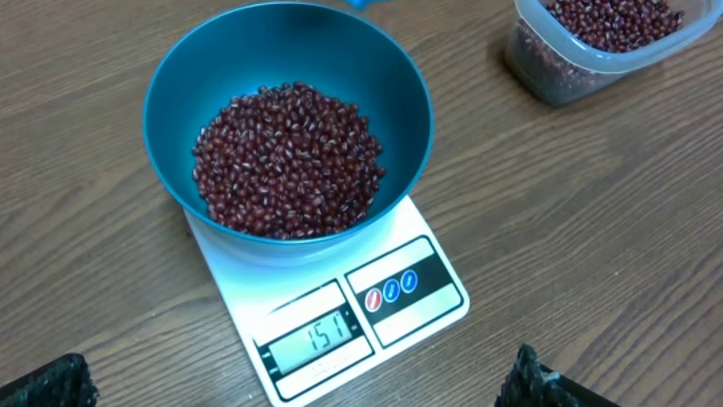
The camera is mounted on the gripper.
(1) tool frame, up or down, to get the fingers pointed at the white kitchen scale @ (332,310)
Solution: You'd move down.
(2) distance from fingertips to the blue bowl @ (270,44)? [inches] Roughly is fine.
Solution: 10 in from the fingertips.
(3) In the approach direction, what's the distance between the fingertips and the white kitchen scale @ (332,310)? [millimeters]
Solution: 165 mm ahead.
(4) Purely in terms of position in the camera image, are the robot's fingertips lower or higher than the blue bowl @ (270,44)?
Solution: The robot's fingertips are lower in the camera image.
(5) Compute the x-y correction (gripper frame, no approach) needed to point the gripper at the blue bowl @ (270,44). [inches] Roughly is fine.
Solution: You'd move 1 in to the left and 2 in up.
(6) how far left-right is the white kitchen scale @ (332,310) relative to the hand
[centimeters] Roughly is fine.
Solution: Around 2 cm to the right.
